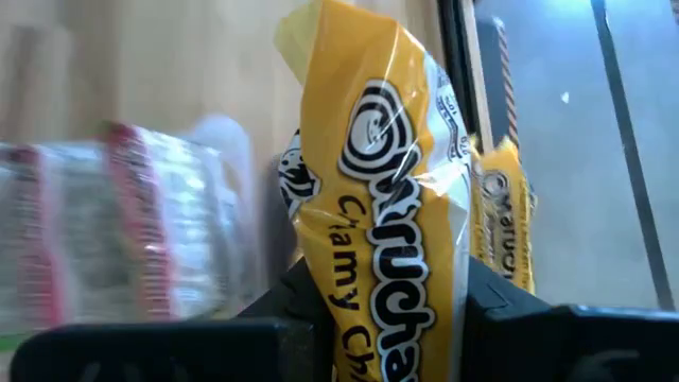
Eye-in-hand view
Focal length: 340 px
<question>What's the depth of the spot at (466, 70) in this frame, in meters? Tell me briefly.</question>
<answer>The spot at (466, 70) appears at a camera distance of 0.364 meters.</answer>
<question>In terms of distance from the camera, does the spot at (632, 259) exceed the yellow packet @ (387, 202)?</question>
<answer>yep</answer>
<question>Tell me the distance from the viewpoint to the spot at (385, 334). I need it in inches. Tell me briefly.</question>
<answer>From where the picture was taken, the spot at (385, 334) is about 2.4 inches away.</answer>
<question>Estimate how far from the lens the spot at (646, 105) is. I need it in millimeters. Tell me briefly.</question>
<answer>The distance from the camera to the spot at (646, 105) is 1544 millimeters.</answer>
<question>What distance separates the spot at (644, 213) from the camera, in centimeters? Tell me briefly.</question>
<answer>The distance between the lens and the spot at (644, 213) is 141.9 centimeters.</answer>
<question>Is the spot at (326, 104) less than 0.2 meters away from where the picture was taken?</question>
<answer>yep</answer>
